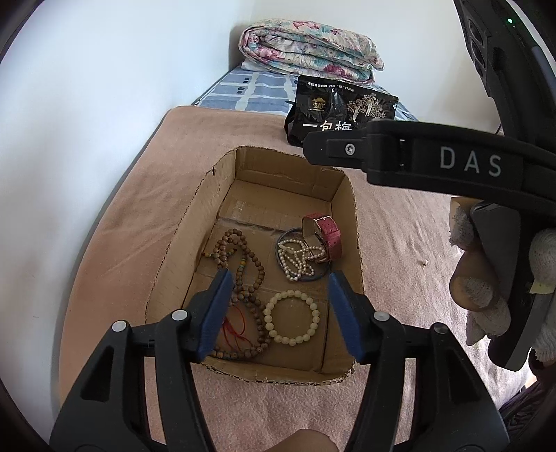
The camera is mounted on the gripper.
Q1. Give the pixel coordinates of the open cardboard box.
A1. (348, 223)

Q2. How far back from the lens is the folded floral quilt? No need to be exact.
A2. About 79 centimeters

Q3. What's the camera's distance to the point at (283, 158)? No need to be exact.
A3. About 29 centimeters

